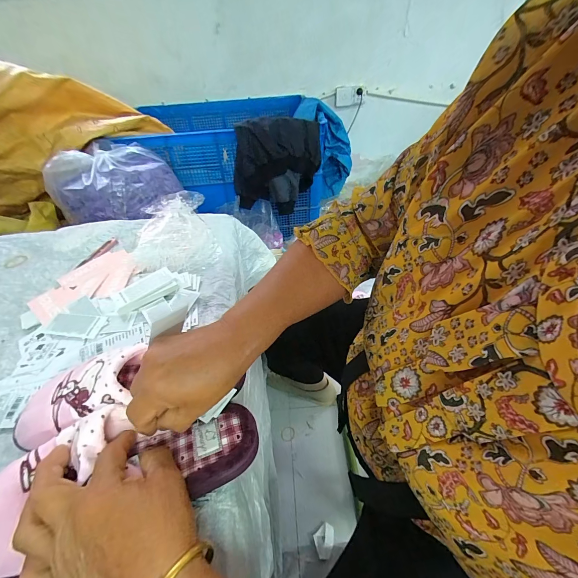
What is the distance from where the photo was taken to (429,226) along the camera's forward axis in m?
0.215

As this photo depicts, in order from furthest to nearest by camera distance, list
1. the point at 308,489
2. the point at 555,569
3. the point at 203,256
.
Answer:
the point at 308,489 → the point at 203,256 → the point at 555,569

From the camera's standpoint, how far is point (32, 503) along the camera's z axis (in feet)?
0.686

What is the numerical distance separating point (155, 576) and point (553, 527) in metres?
0.229

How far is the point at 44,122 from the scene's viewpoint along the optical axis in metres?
1.009

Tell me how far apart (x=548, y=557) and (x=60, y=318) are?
22.62 inches

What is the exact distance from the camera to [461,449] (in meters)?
0.197

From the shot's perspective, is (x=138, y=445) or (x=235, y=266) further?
(x=235, y=266)

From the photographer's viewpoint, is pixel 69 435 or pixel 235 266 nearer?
pixel 69 435

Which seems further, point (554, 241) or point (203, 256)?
point (203, 256)

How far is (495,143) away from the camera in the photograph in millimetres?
178

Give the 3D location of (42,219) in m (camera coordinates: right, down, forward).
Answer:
(-0.870, -0.246, 1.008)

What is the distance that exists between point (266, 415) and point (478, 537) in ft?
1.428

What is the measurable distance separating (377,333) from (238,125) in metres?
1.024

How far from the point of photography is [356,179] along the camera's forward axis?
186.4 centimetres

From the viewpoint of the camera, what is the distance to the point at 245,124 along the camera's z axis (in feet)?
3.433

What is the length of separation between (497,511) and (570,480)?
0.058 m

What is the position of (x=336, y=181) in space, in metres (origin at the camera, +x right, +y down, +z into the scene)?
(0.262, -0.595, 1.577)

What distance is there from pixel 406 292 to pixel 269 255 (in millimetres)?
556

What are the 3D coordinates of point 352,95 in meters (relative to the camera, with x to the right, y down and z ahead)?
(0.353, -1.074, 1.588)

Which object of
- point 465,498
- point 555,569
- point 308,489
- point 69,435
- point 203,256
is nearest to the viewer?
point 555,569

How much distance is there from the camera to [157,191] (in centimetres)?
101.8

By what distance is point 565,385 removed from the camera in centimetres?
13.1
